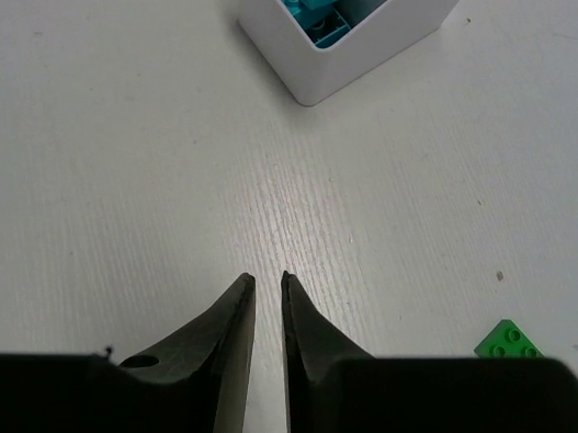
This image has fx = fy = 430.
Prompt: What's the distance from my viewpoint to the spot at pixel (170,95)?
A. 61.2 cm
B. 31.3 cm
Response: B. 31.3 cm

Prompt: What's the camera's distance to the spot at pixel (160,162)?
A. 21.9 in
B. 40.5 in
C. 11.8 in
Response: C. 11.8 in

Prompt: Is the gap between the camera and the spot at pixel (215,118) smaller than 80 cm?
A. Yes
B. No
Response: A. Yes

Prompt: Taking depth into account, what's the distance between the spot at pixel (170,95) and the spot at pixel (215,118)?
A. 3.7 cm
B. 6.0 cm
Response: A. 3.7 cm

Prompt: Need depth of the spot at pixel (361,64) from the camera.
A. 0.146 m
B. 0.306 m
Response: B. 0.306 m

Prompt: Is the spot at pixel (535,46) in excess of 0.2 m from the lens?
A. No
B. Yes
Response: B. Yes

